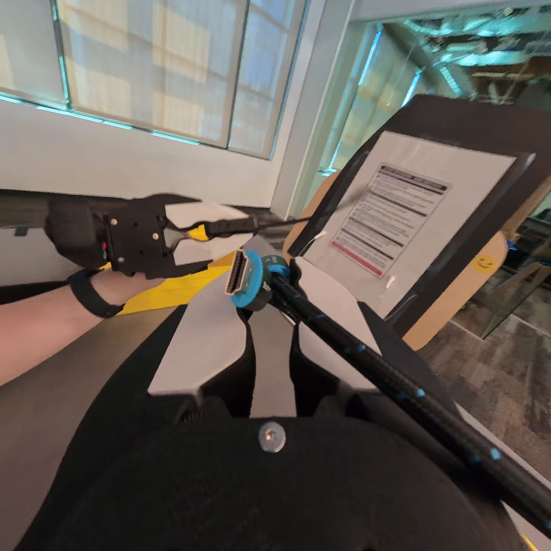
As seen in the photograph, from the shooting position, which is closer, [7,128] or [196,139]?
[7,128]

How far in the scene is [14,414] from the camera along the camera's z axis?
277 mm

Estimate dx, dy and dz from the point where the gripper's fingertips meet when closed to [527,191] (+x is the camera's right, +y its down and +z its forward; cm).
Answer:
(33.7, -10.5, 16.3)

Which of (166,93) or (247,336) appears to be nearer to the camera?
(247,336)

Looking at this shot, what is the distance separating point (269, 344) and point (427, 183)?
0.405 meters

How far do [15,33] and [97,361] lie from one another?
109.76 inches

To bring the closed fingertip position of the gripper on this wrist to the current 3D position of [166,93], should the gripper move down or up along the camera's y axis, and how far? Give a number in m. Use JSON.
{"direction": "up", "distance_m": 1.841}

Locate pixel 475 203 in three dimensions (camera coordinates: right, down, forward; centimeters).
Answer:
(28.7, -10.3, 33.1)

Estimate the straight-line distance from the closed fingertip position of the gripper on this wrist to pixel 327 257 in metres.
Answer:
0.343

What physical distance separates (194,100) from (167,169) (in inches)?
31.01

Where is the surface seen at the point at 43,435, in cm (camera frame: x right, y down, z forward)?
(-27.0, 18.6, 26.8)

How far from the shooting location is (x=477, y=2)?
6.131 feet

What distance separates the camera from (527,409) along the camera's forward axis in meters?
1.574

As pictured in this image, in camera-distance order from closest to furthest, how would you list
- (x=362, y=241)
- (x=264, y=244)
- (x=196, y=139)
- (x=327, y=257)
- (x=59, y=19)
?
(x=362, y=241)
(x=327, y=257)
(x=264, y=244)
(x=59, y=19)
(x=196, y=139)

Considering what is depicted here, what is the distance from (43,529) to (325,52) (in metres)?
3.932

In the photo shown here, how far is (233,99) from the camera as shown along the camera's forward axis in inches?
108.17

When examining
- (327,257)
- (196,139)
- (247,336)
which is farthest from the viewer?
(196,139)

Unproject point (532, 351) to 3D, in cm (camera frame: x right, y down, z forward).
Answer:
(256.1, 76.1, 230.1)

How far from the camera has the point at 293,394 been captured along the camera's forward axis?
15.72 inches

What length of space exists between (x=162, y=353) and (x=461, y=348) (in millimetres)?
2592

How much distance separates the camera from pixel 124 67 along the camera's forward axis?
207.2cm

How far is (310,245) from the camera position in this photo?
19.66 inches

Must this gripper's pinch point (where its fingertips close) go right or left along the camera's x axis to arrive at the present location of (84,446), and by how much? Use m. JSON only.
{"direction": "left", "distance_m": 0.042}

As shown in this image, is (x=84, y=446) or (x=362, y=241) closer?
(x=84, y=446)

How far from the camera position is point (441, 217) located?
356 mm

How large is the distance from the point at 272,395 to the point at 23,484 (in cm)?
29.4

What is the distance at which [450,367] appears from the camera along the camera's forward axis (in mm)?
1732
